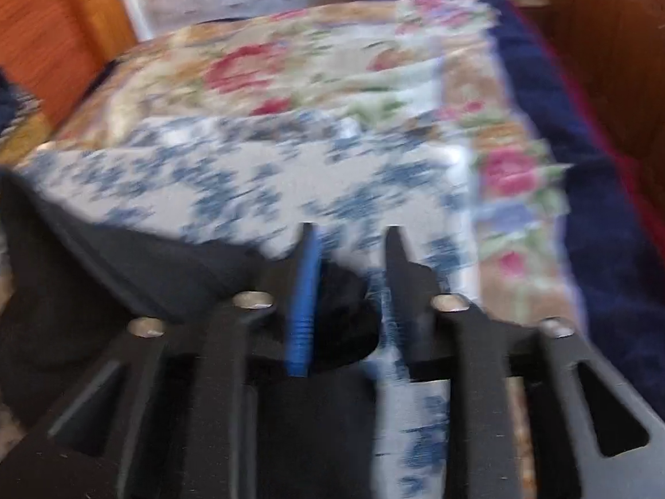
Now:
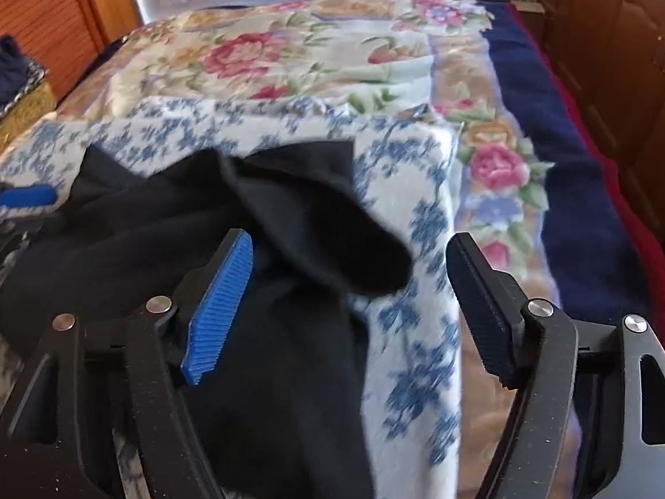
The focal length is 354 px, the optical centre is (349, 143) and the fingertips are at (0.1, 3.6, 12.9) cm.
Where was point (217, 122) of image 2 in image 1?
[214, 150]
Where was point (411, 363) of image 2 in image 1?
[428, 420]
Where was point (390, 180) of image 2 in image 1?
[402, 209]
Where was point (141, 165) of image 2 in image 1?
[135, 200]
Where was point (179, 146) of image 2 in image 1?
[173, 179]
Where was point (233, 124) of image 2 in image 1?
[230, 151]
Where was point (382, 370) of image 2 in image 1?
[397, 427]
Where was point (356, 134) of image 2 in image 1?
[360, 158]
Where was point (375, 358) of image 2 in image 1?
[390, 416]
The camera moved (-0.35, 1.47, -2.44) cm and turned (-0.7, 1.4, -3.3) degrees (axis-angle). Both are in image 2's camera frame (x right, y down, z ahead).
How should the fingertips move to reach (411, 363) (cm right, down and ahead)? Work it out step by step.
Same point in image 1: (428, 420)
Lens distortion: too large to triangulate
Depth ≈ 14.4 cm
Right of the camera ≈ 3.0 cm
Down from the camera ≈ 10.5 cm
From the fingertips = (right, down, depth) - fingertips = (3.0, 10.5, 14.4) - (0.1, 3.6, 12.9) = (2.9, 6.9, 1.5) cm
Is that point where the fingertips would close? no
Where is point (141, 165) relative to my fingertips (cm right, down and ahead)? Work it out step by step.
Same point in image 1: (135, 200)
Lens distortion: too large to triangulate
Depth ≈ 26.8 cm
Right of the camera ≈ -17.9 cm
Down from the camera ≈ 1.9 cm
From the fingertips = (right, down, depth) - fingertips = (-17.9, 1.9, 26.8) - (0.1, 3.6, 12.9) = (-18.0, -1.7, 13.9) cm
Is that point where the fingertips would close? no
